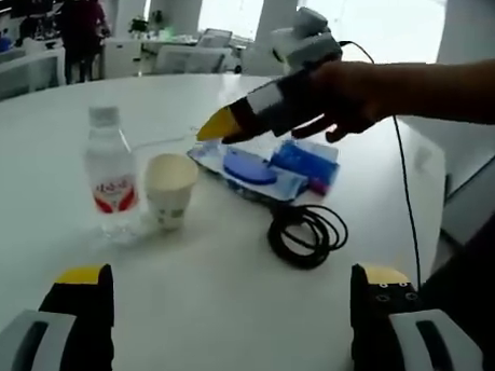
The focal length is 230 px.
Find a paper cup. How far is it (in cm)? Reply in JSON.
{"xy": [168, 189], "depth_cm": 25.1}
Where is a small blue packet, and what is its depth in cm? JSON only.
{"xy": [305, 164], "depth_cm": 45.7}
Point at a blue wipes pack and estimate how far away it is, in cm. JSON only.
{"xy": [246, 172], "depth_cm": 41.2}
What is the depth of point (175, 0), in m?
4.503
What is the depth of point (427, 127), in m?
1.663
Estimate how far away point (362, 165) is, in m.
0.552
